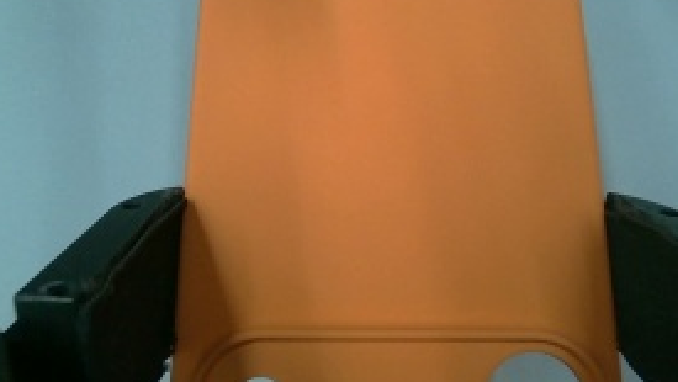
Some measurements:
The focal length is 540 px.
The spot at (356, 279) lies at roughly 0.082 meters from the camera.
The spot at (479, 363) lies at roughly 0.079 meters from the camera.
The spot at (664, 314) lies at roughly 0.071 meters from the camera.
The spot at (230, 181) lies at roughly 0.086 meters from the camera.
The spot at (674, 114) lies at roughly 0.159 meters from the camera.
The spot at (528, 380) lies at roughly 0.139 meters from the camera.
